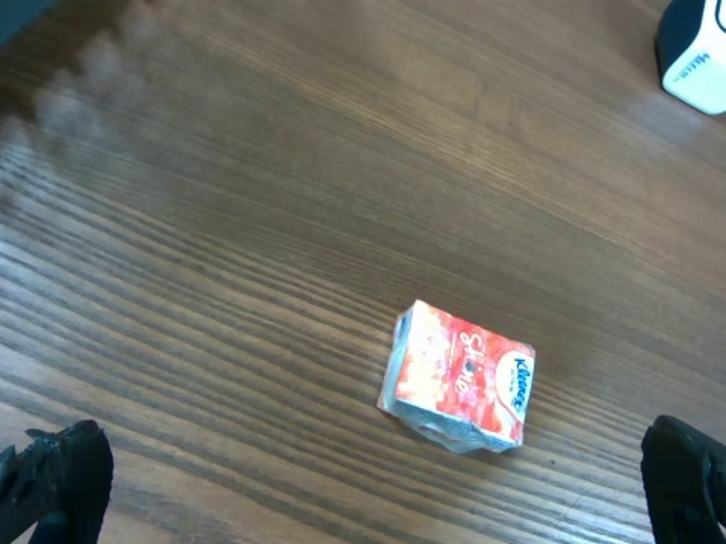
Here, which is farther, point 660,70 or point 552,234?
point 660,70

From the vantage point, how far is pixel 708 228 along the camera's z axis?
1.354 feet

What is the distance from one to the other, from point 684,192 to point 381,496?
38.3 cm

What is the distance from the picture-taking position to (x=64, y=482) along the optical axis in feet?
0.251

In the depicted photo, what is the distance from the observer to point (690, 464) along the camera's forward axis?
0.239ft

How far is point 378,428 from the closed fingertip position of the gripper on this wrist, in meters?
0.155

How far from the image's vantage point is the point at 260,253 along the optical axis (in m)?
0.261

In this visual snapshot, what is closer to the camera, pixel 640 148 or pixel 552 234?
pixel 552 234

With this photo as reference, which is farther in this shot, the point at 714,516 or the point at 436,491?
the point at 436,491

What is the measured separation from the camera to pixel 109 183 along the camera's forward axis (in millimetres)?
249

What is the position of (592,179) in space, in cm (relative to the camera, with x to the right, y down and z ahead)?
(18.5, -7.5, 38.5)

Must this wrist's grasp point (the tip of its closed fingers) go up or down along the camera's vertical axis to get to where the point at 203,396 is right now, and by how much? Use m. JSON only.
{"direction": "down", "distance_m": 0.022}

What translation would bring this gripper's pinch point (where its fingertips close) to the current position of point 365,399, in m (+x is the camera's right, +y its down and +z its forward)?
(-0.003, 0.030, 0.152)

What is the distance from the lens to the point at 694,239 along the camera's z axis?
0.399 meters

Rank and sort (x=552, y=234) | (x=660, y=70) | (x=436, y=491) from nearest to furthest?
(x=436, y=491)
(x=552, y=234)
(x=660, y=70)

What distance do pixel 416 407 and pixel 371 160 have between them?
16.0cm

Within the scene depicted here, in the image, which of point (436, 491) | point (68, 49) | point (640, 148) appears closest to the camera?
point (436, 491)

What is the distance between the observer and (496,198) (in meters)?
0.338

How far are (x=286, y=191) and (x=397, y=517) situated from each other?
180 millimetres

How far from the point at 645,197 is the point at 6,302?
43.6 centimetres

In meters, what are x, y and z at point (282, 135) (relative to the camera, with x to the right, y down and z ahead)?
(-0.048, -0.082, 0.297)

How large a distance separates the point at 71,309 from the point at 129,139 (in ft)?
0.313

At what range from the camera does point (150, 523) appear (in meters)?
0.197

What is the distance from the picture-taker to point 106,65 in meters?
0.277

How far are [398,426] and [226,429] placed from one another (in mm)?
83

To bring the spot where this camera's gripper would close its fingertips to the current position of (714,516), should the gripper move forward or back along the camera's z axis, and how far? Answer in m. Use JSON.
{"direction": "back", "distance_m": 0.029}

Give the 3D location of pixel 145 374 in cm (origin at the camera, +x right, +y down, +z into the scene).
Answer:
(-9.5, 4.5, 21.9)
